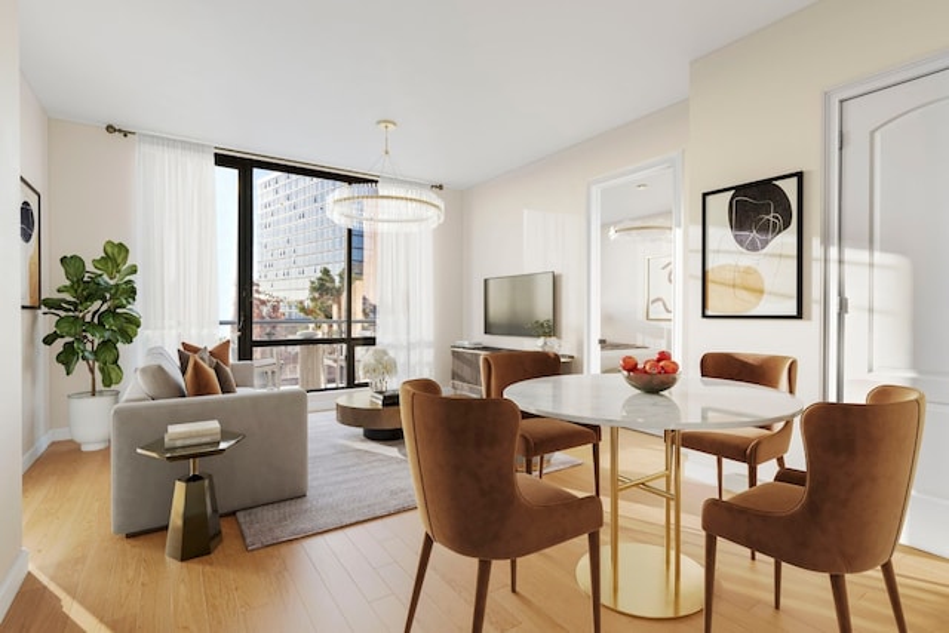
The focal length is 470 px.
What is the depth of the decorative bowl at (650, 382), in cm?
182.6
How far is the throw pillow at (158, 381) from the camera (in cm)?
257.6
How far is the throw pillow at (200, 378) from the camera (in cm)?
275.4
